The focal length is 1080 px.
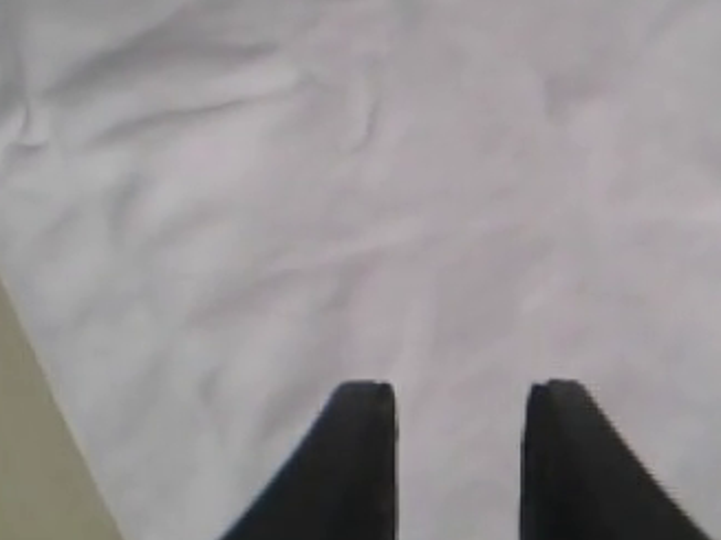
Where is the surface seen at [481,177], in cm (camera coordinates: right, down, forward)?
(2.7, -2.1, 24.2)

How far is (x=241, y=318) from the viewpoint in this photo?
0.828 ft

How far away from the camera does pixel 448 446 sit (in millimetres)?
237

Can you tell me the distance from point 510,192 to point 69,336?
0.351ft

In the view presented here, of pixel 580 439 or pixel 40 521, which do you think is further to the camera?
pixel 40 521

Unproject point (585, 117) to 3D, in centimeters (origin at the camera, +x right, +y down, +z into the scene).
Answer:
(5.0, -3.4, 23.8)

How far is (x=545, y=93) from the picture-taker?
24.0cm

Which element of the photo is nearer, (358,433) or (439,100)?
(358,433)

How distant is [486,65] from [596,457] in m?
0.159

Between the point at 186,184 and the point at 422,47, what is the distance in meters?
0.064

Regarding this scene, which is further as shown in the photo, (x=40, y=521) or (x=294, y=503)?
(x=40, y=521)

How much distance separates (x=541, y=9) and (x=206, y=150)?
8.5 cm

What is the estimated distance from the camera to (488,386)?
0.778 feet

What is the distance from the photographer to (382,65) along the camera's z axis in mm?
249

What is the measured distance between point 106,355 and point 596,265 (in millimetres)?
113

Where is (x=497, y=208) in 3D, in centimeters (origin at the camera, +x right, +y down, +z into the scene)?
(3.0, -1.4, 24.1)

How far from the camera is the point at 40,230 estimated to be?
10.45 inches

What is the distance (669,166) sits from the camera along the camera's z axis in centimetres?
23.3

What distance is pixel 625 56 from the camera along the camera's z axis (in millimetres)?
237

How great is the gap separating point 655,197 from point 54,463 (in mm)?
147

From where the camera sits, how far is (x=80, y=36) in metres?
0.266
